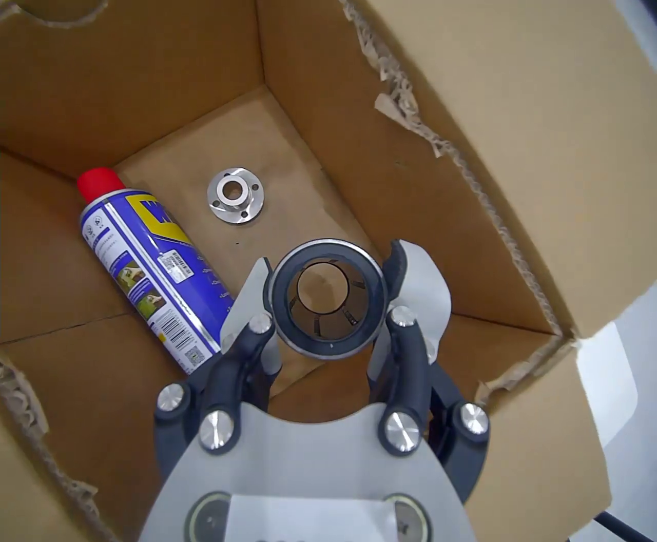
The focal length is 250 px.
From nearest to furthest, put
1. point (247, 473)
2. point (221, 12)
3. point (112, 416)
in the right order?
point (247, 473) < point (112, 416) < point (221, 12)

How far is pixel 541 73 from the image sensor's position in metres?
0.10

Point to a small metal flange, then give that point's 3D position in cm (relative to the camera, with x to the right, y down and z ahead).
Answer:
[234, 199], at (-8.7, -6.5, 25.1)

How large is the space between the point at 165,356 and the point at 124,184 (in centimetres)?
17.4

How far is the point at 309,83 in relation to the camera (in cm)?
18.2

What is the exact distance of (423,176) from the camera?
0.451ft

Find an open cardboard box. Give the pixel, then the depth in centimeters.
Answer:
[462,128], 10.7 centimeters

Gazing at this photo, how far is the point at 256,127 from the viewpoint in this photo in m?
0.25

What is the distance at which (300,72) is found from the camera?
18.4cm

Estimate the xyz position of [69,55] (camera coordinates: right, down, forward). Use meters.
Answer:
(-0.157, -0.131, 0.134)

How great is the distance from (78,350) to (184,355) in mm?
61

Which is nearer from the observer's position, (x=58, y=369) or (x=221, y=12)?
(x=58, y=369)

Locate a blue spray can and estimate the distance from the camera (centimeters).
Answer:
(148, 267), 17.6 centimeters

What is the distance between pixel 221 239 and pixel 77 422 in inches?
6.68

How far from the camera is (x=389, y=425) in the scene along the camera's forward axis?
0.180ft

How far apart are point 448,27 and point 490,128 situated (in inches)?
2.03

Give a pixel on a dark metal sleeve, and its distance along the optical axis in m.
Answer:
(329,299), 0.252 m

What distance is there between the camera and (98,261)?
0.20 metres

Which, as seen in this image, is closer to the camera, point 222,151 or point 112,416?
point 112,416

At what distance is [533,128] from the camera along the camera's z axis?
4.10 inches

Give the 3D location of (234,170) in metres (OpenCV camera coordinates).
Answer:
(-0.084, -0.093, 0.243)
